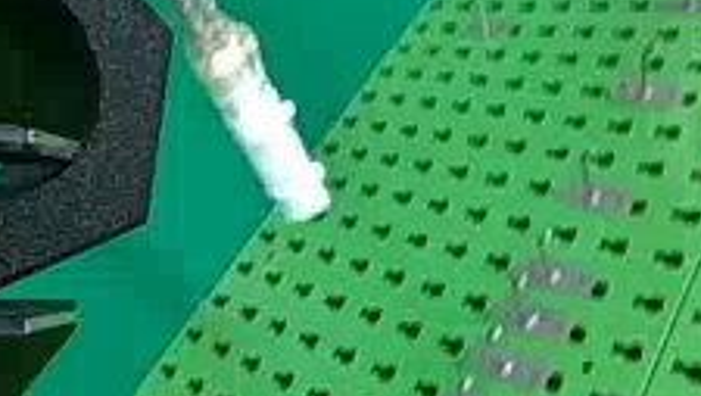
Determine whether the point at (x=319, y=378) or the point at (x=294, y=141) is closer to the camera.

the point at (x=294, y=141)

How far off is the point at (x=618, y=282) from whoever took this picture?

about 60.6 centimeters

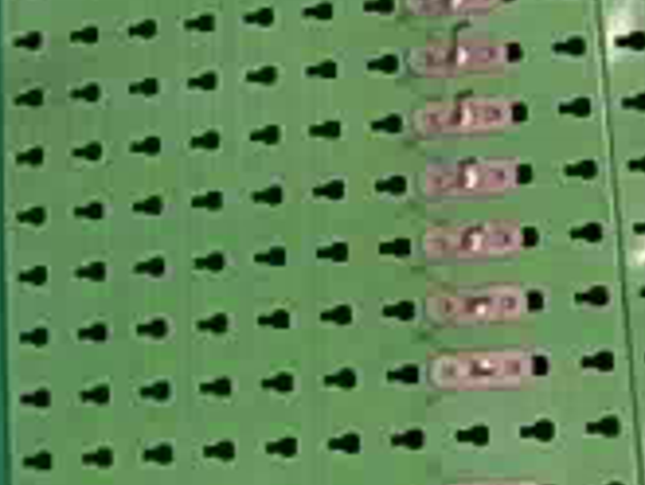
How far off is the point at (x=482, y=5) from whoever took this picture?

about 67.8 centimeters

